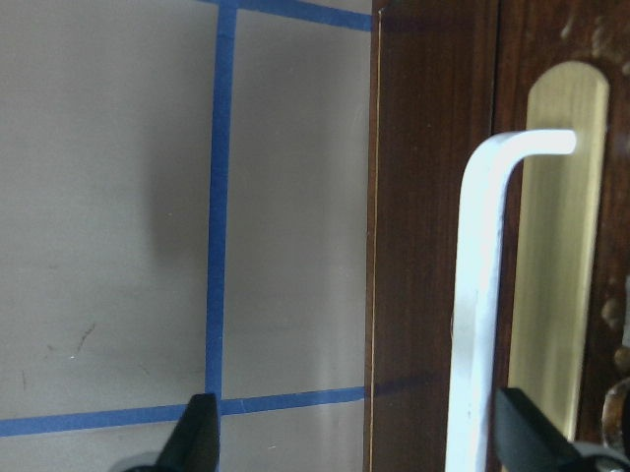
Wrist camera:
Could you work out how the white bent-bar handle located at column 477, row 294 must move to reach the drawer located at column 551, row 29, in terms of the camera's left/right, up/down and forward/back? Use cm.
right: 2.7 centimetres, up: 8.6 centimetres, forward: 0.7 centimetres
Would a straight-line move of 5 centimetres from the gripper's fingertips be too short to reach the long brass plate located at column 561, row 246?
yes
